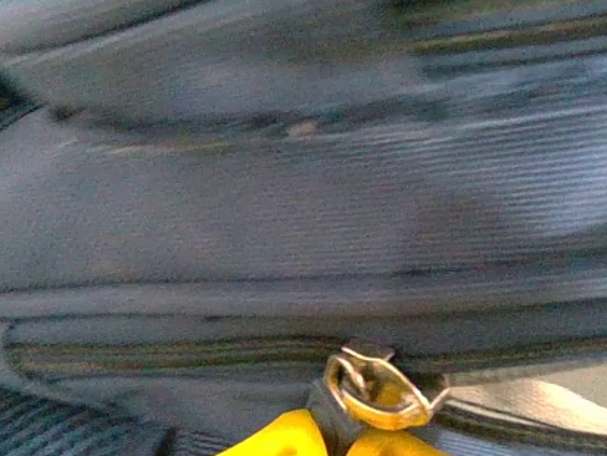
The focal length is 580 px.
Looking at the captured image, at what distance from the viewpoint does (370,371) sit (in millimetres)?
88

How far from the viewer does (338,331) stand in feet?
0.311

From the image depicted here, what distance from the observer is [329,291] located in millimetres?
90

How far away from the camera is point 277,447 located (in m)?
0.079

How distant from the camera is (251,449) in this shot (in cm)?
7.8

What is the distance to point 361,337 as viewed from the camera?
94 millimetres

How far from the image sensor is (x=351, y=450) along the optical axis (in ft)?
0.254

